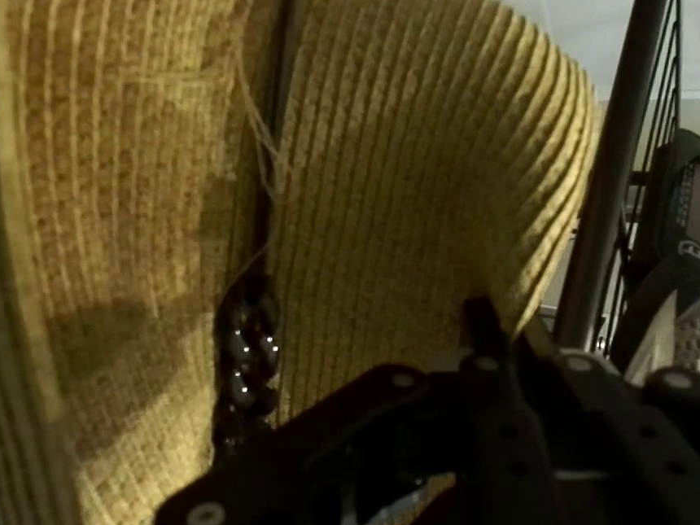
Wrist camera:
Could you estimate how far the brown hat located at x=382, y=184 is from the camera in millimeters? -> 161 mm
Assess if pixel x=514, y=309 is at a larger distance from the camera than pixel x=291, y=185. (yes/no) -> no
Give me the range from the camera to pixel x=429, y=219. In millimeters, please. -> 159 mm
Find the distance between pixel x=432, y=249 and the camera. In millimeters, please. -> 161 mm
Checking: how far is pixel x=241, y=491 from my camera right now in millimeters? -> 89 mm
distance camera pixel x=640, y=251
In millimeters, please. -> 283 mm
